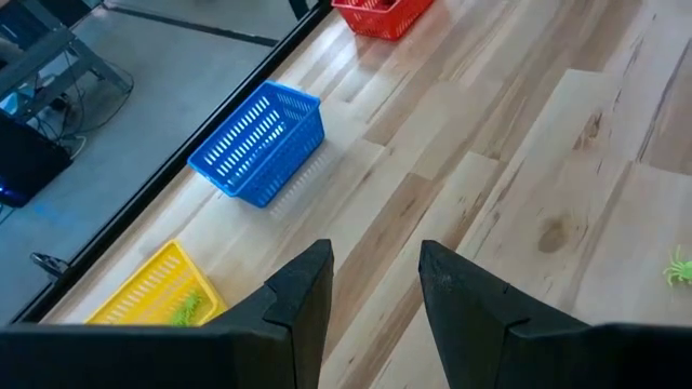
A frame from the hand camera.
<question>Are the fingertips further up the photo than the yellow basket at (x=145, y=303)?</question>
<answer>yes</answer>
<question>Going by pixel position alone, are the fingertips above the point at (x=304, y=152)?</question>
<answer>no</answer>
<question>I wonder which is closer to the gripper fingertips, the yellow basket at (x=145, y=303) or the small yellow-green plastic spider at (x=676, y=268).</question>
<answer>the small yellow-green plastic spider</answer>
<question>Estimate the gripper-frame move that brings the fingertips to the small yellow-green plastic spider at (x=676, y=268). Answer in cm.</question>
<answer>right: 23.2 centimetres, down: 8.2 centimetres and forward: 12.7 centimetres</answer>
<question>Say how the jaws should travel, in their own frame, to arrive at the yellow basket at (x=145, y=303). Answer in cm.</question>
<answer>left: 23.0 centimetres, down: 18.0 centimetres and forward: 21.6 centimetres</answer>
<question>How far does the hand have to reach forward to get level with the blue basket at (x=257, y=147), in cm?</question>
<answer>38.8 centimetres</answer>
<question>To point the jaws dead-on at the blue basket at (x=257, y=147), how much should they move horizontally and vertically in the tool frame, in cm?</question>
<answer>left: 13.8 centimetres and down: 4.7 centimetres</answer>
